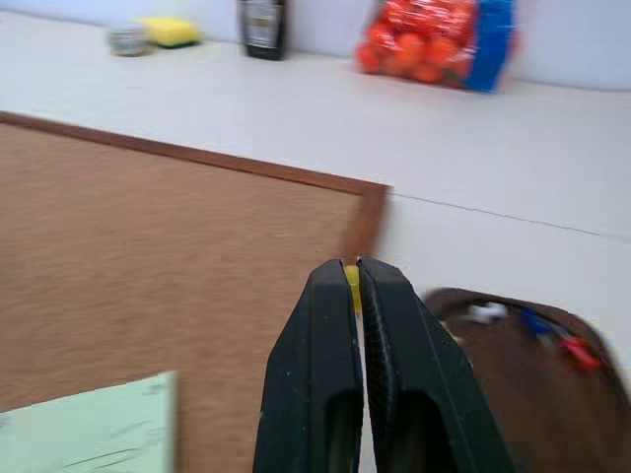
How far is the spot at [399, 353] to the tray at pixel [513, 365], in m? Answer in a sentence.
The direct distance between the spot at [399, 353] and the tray at pixel [513, 365] works out to 0.13 m.

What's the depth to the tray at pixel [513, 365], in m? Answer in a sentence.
Along the camera's viewing axis, the tray at pixel [513, 365] is 0.17 m out.

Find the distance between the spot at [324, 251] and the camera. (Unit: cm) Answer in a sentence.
The spot at [324, 251] lies at roughly 22 cm from the camera.

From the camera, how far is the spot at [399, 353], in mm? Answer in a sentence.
Along the camera's viewing axis, the spot at [399, 353] is 64 mm out.

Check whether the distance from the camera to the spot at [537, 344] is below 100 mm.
Nope.

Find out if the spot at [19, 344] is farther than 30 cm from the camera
Nope.

